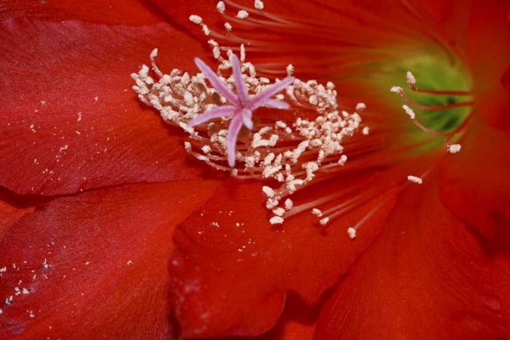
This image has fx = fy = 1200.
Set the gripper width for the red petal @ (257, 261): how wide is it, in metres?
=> 0.022 m
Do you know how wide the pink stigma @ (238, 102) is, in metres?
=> 0.017 m
